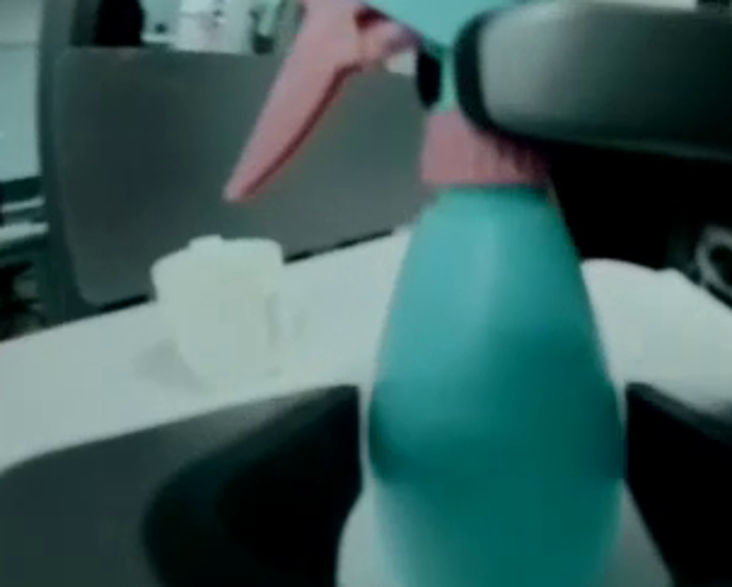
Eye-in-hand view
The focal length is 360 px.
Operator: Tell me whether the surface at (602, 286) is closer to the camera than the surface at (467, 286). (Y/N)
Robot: N
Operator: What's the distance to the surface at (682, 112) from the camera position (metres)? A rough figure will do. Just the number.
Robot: 0.04
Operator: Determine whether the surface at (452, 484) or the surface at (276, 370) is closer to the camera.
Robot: surface at (452, 484)
